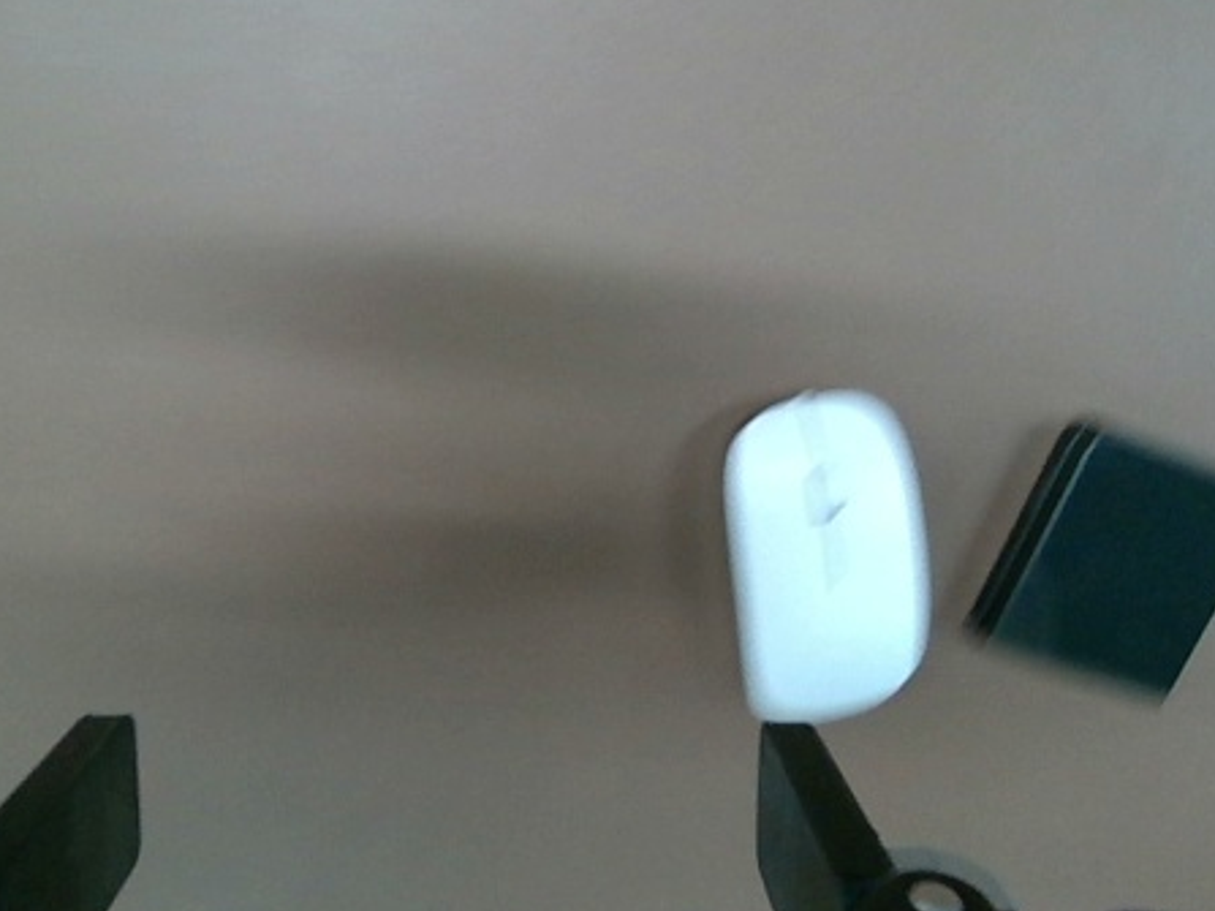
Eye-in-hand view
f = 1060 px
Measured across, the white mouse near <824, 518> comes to 0.062 metres.
